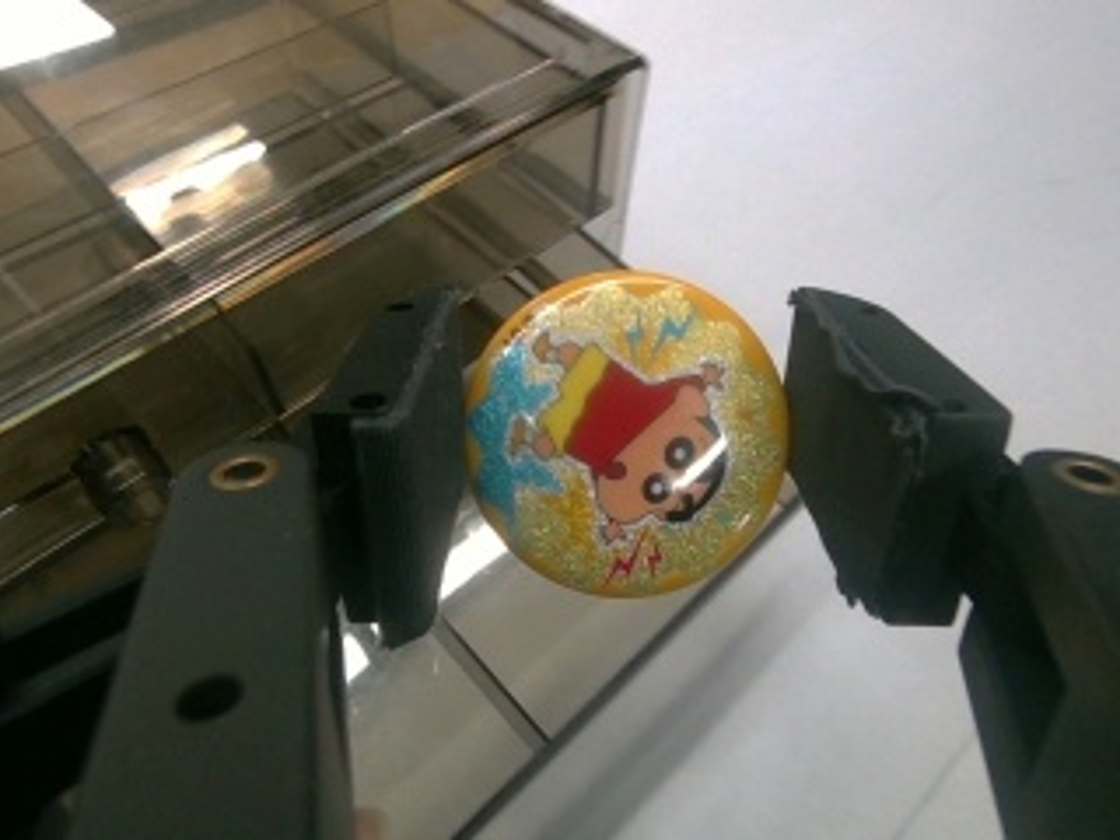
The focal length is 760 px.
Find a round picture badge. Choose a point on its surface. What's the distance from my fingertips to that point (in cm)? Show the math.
Where the fingertips would meet: pixel (607, 387), depth ≈ 10.8 cm
Round picture badge: pixel (628, 428), depth ≈ 9.4 cm
Forward = object depth - fingertip depth = 9.4 - 10.8 = -1.4 cm
Right of the fingertips ≈ 0.2 cm
Down from the fingertips ≈ 0.6 cm
Total distance = √(forward² + right² + down²) = √((-1.4)² + 0.2² + 0.6²) = 1.5 cm
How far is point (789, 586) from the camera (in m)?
0.19
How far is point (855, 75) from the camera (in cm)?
31.9
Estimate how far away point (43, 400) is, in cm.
9.1
